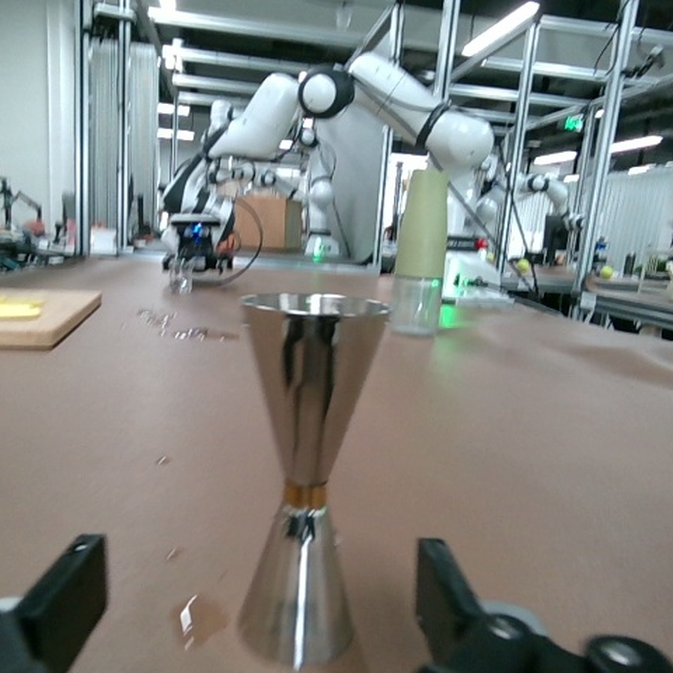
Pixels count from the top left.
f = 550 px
How far to the left or right of where the gripper is pointing is the jigger at x=309, y=463, in centimeters? Use a full sentence.
Answer: The left-right offset of the jigger at x=309, y=463 with respect to the end effector is 1.4 cm to the right.
How far is the jigger at x=309, y=463 from me, looking through this camera, in centimeters? Use a full sentence.
Answer: The camera's distance to the jigger at x=309, y=463 comes out to 17.5 cm.
